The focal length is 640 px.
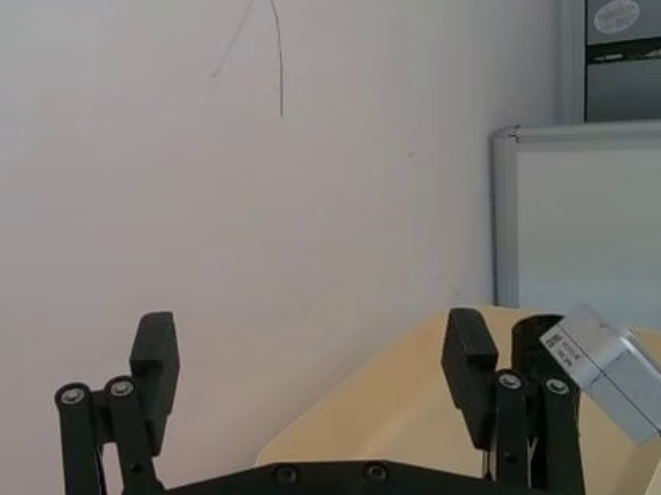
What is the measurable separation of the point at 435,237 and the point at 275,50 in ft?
1.226

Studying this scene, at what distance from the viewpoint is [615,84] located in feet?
3.680

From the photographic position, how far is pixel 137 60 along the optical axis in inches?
17.00

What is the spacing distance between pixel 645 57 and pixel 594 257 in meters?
0.416

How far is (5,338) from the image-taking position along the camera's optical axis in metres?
0.372

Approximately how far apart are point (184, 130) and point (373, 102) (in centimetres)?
27.2

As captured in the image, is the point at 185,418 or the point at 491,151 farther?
the point at 491,151

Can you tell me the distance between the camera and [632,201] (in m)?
0.845

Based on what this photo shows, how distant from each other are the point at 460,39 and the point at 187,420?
0.596 meters

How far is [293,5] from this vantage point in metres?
0.562

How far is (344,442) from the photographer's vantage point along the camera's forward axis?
59.0 cm

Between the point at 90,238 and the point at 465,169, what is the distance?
59.0 centimetres

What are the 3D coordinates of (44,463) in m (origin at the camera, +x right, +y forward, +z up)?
(-0.186, 0.397, -0.140)

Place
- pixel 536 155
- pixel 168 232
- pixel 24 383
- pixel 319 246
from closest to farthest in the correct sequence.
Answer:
1. pixel 24 383
2. pixel 168 232
3. pixel 319 246
4. pixel 536 155

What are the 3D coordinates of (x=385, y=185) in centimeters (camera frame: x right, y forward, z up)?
(6.1, 72.2, 6.9)

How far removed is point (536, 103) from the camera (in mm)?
1087

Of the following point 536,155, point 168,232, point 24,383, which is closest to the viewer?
point 24,383

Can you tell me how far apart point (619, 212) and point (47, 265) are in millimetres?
734

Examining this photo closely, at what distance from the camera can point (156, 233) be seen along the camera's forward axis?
0.464m

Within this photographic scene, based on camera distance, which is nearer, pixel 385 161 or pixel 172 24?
pixel 172 24

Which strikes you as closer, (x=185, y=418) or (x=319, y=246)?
(x=185, y=418)

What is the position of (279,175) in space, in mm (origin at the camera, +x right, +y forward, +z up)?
(-47, 572, 64)

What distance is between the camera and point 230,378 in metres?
0.544
